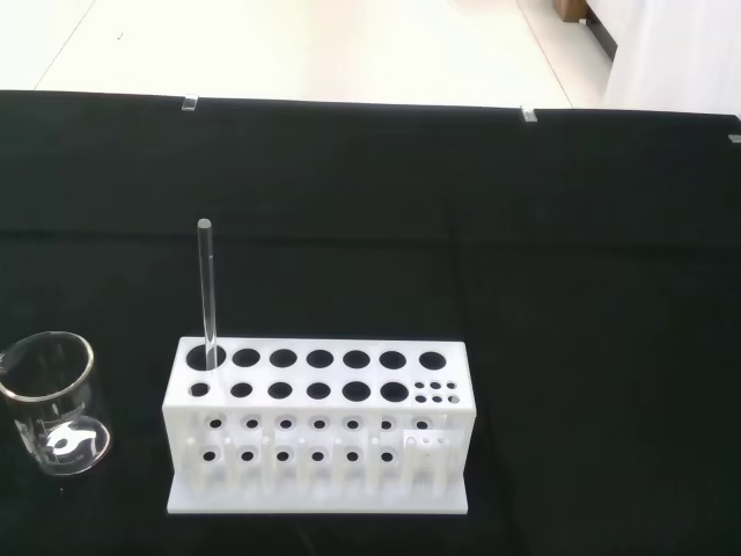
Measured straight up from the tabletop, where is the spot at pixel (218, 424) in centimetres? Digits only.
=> 5.2
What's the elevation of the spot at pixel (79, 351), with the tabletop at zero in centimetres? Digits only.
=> 8.8
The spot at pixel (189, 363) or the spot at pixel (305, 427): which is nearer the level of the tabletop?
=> spot at pixel (305, 427)
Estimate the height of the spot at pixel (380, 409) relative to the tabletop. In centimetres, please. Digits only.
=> 8.5
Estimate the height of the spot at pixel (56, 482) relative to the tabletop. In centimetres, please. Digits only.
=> 0.0
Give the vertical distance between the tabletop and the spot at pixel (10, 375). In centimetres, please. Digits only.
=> 8.2
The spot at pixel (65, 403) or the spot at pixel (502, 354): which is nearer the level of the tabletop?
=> spot at pixel (502, 354)
